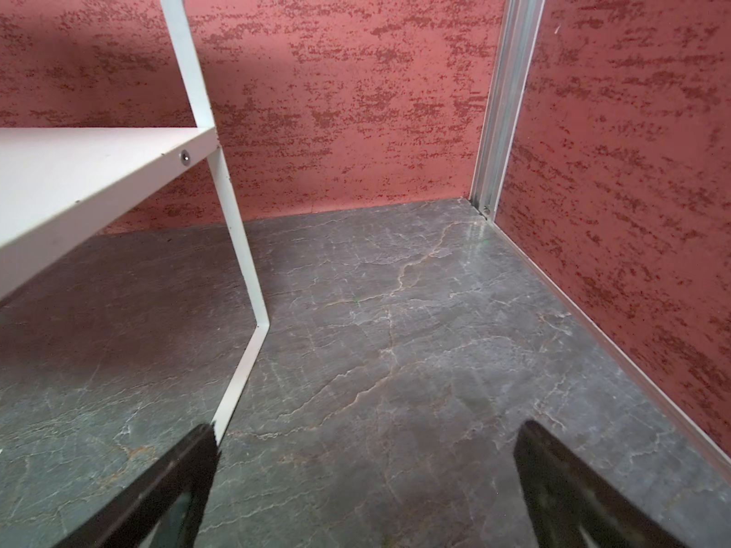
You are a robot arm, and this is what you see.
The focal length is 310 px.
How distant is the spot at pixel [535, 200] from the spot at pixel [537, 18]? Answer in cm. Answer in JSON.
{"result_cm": 19.7}

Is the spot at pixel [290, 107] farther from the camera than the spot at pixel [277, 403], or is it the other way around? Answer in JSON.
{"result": "spot at pixel [290, 107]"}

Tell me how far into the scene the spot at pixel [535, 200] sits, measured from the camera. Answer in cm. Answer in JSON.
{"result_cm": 40.6}

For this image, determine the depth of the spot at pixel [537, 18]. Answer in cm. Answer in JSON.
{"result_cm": 36.1}

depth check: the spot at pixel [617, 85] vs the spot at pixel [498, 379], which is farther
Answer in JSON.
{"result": "spot at pixel [617, 85]"}

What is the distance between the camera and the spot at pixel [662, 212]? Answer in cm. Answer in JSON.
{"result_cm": 26.0}

